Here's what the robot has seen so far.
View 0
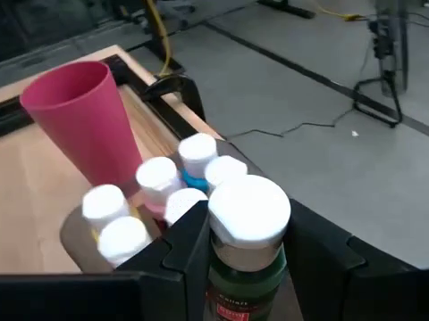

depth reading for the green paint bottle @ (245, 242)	8.8 cm
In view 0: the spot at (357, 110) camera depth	168.3 cm
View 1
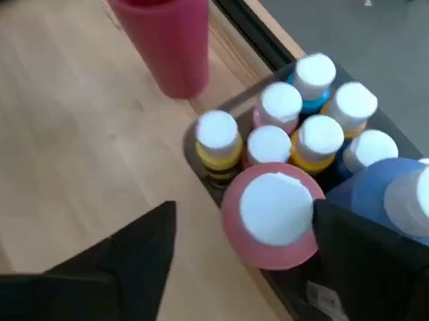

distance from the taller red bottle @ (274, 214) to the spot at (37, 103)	31.7 cm
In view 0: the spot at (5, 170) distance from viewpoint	39.6 cm
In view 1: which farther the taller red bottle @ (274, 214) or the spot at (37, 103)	the spot at (37, 103)
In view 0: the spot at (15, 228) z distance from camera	32.0 cm
